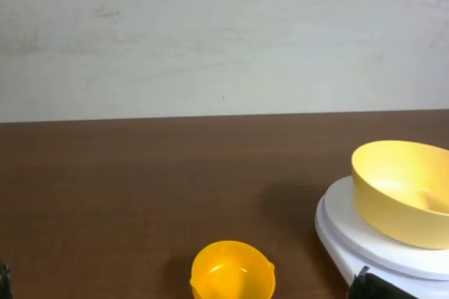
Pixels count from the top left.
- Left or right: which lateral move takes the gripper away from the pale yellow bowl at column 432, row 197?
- left
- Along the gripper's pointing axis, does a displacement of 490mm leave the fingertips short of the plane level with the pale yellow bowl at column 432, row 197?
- no
